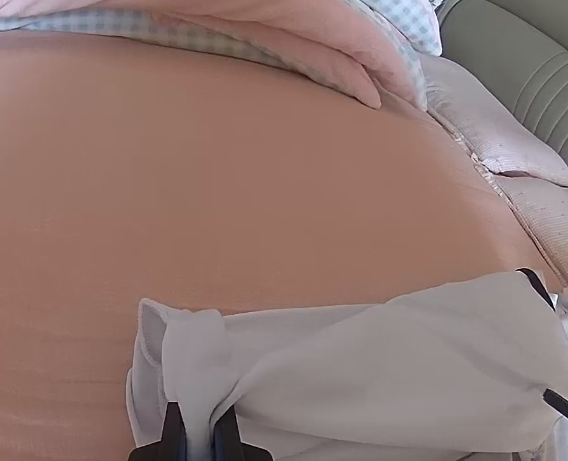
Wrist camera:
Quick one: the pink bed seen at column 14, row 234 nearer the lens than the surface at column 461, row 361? Nope.
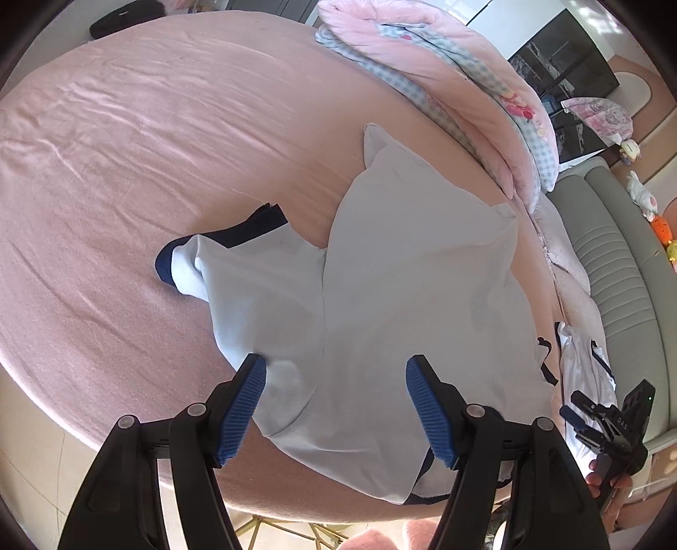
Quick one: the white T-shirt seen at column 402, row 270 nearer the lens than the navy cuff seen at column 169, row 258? Nope.
